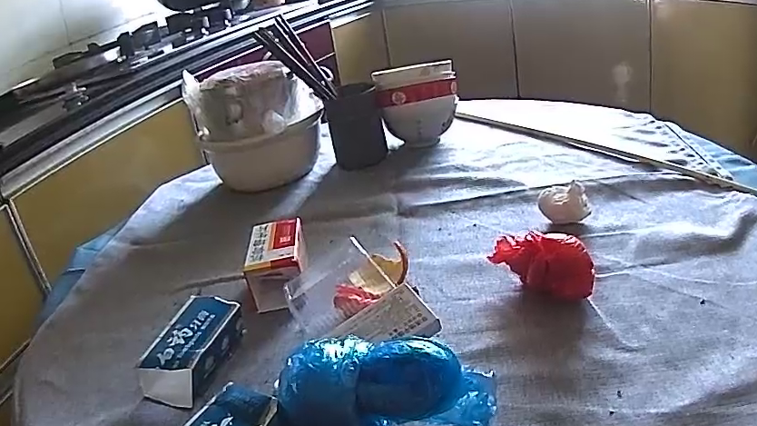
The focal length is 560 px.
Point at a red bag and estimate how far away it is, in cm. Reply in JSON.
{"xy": [547, 263], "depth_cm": 43.3}
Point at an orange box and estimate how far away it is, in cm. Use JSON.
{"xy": [275, 259], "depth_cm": 47.3}
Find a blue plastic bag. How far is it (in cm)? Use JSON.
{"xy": [379, 386], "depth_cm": 32.1}
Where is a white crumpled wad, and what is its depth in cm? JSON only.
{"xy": [563, 204], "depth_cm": 53.2}
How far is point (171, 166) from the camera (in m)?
0.916
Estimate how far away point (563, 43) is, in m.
1.575
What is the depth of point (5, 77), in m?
1.009
